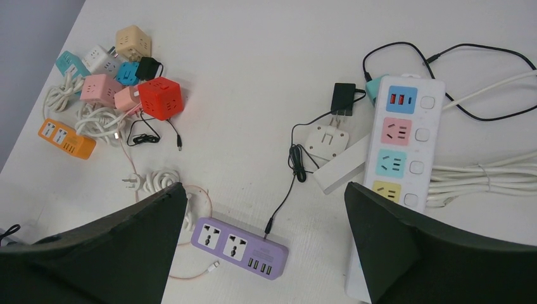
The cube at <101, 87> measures 0.06m across.
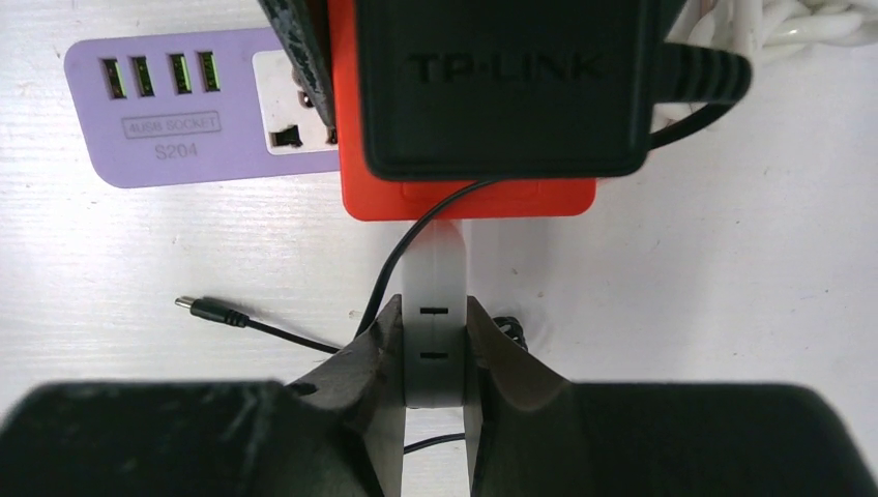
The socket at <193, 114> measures 0.05m across.
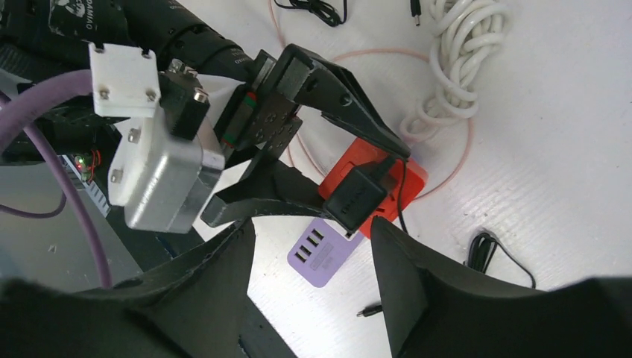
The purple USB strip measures 0.05m across.
